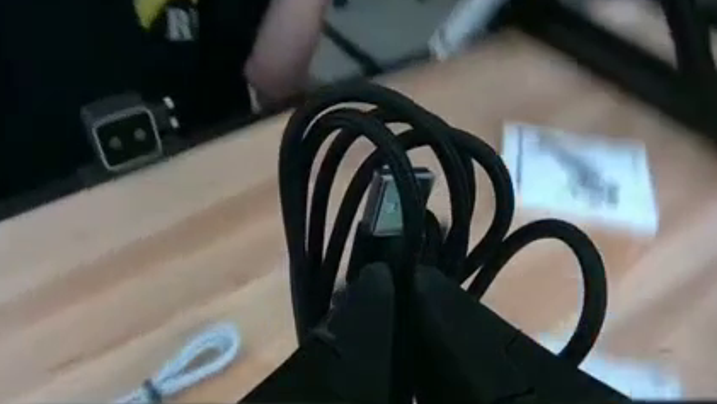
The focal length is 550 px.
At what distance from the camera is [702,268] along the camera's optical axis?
1.279 ft

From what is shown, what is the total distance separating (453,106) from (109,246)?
12.23 inches

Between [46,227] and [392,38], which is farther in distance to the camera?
[392,38]

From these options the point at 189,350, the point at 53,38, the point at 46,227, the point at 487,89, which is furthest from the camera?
the point at 53,38

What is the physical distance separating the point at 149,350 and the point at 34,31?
0.434 metres

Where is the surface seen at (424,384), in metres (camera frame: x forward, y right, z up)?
(0.086, 0.010, -0.028)

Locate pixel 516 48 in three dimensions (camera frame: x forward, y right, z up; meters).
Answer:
(0.587, 0.167, 0.161)

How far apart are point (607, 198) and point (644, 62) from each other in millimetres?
207

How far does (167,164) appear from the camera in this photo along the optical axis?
441 millimetres

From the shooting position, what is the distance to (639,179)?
43.0cm

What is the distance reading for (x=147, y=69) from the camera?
2.219 feet

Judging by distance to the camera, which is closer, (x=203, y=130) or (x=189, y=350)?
(x=189, y=350)

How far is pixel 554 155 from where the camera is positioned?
0.445 m

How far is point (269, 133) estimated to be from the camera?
473mm

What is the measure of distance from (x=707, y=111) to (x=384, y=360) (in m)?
0.522

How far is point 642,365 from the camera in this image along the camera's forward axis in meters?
0.335

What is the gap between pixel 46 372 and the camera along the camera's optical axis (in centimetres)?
31.6

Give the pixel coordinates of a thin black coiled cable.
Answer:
(411, 212)
